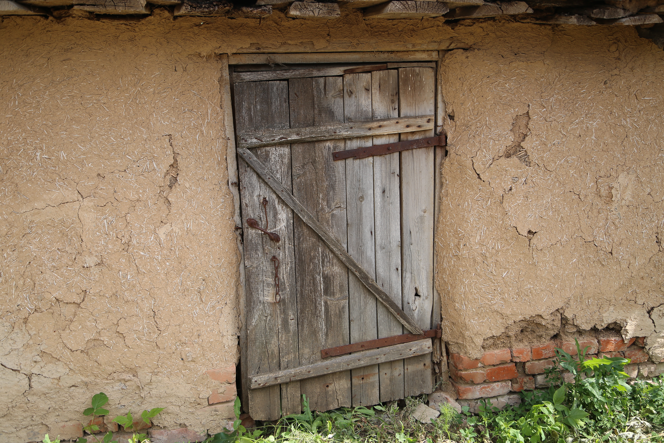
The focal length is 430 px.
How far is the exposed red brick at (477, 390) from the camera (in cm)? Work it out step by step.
Edge pixels: (455, 390), (510, 389)
Actual size ≈ 36.1 cm
Size in the image = √((510 − 455)² + (390 − 389)²) = 55 px
Depth = focal length × actual size ÷ size in the image = 430 × 36.1 ÷ 55 = 282.2 cm
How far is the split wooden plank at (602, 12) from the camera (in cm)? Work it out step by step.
Edge pixels: (572, 11), (631, 11)
Actual size ≈ 32.3 cm
Size in the image = 631 − 572 = 59 px
Depth = focal length × actual size ÷ size in the image = 430 × 32.3 ÷ 59 = 235.4 cm
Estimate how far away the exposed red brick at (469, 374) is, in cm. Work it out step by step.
Edge pixels: (449, 374), (485, 376)
Actual size ≈ 23.3 cm
Size in the image = √((485 − 449)² + (376 − 374)²) = 36 px
Depth = focal length × actual size ÷ size in the image = 430 × 23.3 ÷ 36 = 278.3 cm
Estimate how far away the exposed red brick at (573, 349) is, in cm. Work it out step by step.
Edge pixels: (560, 347), (598, 344)
Actual size ≈ 25.3 cm
Size in the image = √((598 − 560)² + (347 − 344)²) = 38 px
Depth = focal length × actual size ÷ size in the image = 430 × 25.3 ÷ 38 = 286.3 cm
